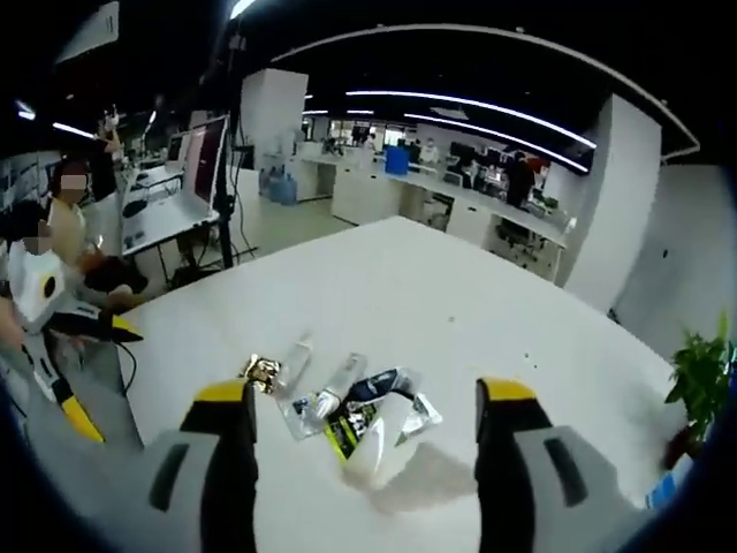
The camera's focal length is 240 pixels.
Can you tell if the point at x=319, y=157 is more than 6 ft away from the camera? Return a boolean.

true

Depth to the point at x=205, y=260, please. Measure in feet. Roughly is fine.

6 ft

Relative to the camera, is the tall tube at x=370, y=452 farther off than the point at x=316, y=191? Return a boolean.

false

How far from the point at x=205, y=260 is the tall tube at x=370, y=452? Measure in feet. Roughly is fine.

7 ft

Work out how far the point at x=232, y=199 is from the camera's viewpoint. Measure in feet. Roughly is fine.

2 ft

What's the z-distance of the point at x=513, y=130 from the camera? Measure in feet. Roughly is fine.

12 ft

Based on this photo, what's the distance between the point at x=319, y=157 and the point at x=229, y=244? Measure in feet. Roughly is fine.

10 ft

